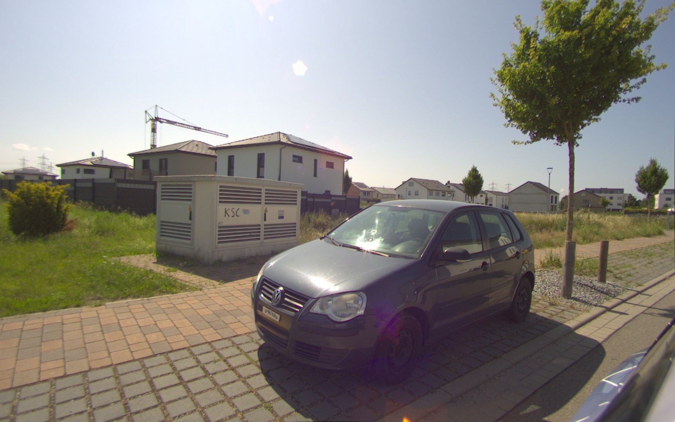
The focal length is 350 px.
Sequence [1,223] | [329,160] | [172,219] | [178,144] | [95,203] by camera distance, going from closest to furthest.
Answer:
[172,219] < [1,223] < [95,203] < [329,160] < [178,144]

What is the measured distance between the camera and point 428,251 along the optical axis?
16.9 feet

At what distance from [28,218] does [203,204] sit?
222 inches

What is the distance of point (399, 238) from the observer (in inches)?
189

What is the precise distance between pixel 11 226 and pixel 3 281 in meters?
5.86

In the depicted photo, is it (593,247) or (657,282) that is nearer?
(657,282)

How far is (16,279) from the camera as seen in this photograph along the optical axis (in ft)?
16.0

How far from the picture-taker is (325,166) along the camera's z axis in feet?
120

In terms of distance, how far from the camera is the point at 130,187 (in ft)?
57.5

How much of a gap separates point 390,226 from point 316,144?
32755 mm

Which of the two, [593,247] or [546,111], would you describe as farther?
[593,247]

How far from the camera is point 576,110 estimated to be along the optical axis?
21.8ft

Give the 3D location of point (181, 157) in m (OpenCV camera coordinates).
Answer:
(-16.85, -5.31, 38.81)

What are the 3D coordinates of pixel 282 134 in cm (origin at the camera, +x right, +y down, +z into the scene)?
(-510, -708, 3554)

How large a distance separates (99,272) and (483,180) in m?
39.5

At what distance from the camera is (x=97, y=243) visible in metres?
8.01

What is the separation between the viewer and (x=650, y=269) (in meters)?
8.74

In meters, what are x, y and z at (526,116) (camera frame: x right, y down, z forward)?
(4.02, -1.81, 7.25)

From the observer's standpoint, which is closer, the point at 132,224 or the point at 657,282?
the point at 657,282

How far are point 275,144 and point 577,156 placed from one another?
2681 cm

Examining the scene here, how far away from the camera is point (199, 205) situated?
23.6ft

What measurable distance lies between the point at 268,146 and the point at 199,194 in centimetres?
2513

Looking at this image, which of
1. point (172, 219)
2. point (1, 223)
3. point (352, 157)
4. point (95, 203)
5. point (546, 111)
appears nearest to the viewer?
point (546, 111)
